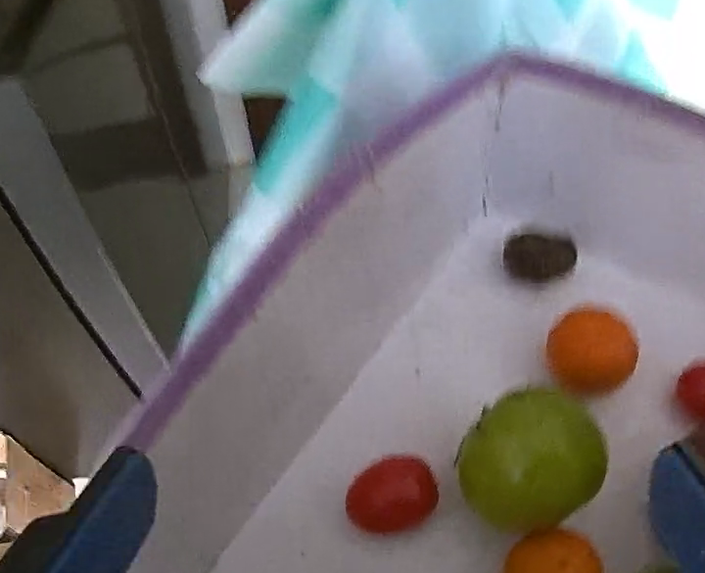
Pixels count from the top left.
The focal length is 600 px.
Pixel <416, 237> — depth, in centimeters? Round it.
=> 30
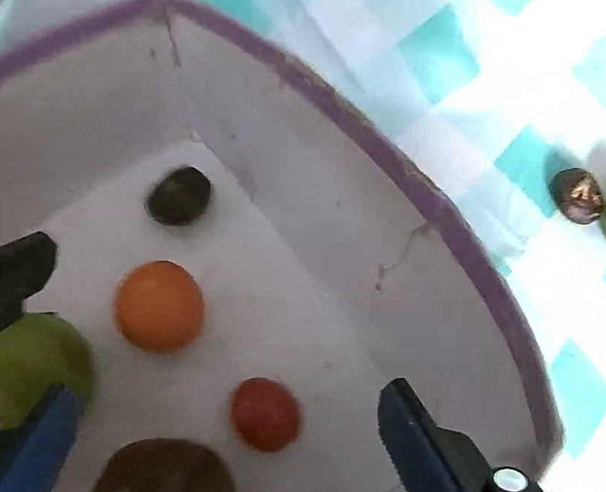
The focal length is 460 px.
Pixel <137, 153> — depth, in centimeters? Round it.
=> 26
